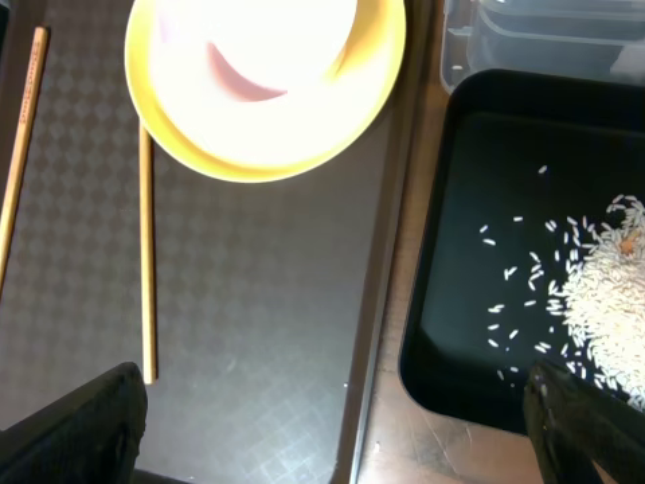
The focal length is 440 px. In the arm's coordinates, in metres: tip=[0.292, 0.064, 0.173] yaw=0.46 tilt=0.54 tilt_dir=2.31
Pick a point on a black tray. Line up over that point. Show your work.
Black tray: at (613, 135)
Going straight down, the gripper lands at: (376, 320)
Error right in the image: about 0.142 m
Error up in the image: about 0.113 m
Image right, in the arm's axes = (cos(yaw), sin(yaw)) = (cos(0.46), sin(0.46)) = (0.896, 0.444)
Image up, in the arm's axes = (-sin(yaw), cos(yaw)) = (-0.444, 0.896)
Move = error right * image right + error up * image up = 0.142 * (0.896, 0.444) + 0.113 * (-0.444, 0.896) = (0.077, 0.164) m
New position = tip + move = (0.292, 0.064) + (0.077, 0.164) = (0.369, 0.228) m
Distance to move = sqrt(0.077^2 + 0.164^2) = 0.181 m
Lined up before the move (within 0.02 m)? 0.181 >= 0.02, so no
